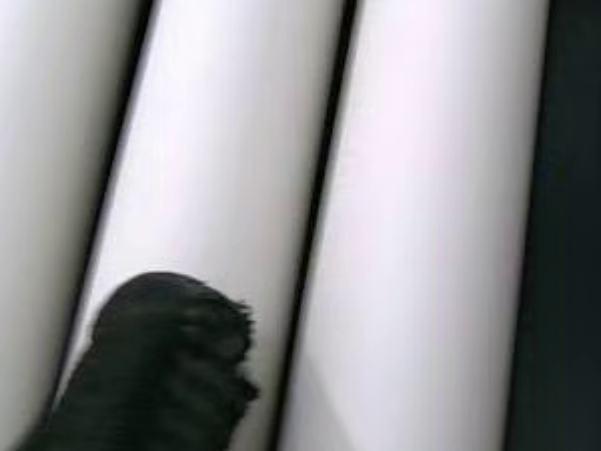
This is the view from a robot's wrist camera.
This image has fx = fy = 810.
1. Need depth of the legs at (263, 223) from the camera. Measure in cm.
It's 12.1 cm away.
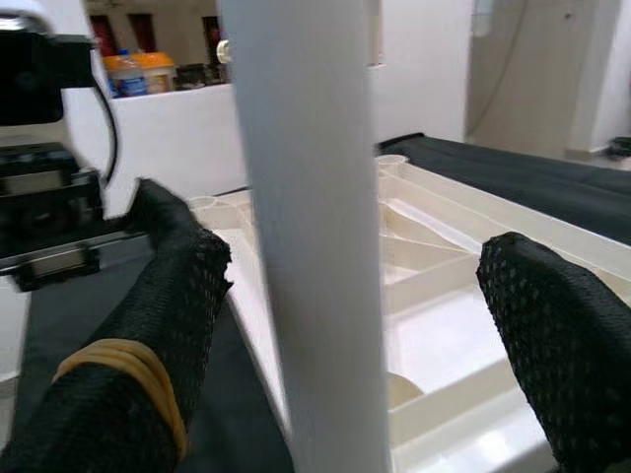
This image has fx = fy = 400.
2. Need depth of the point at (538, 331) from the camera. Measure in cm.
It's 7.5 cm away.
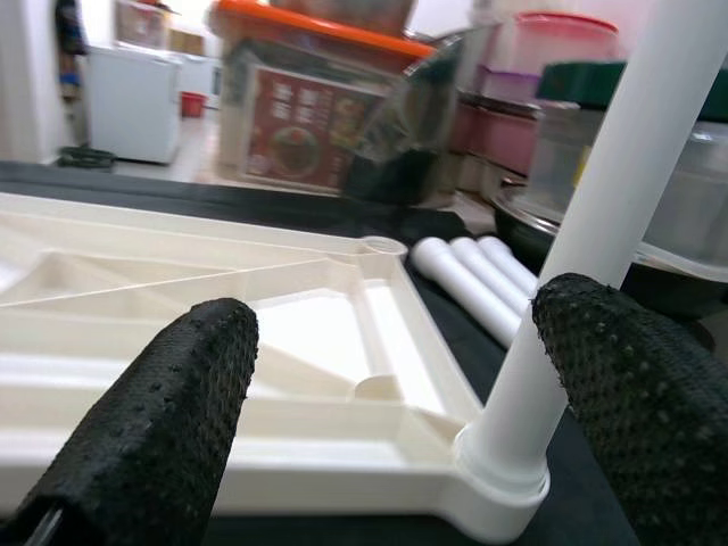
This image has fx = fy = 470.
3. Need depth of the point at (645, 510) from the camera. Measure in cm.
It's 6.8 cm away.
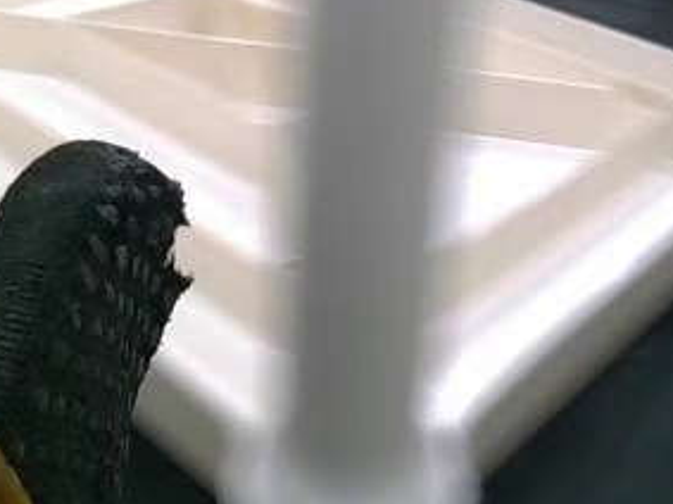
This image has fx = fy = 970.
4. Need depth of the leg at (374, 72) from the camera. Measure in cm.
It's 15.6 cm away.
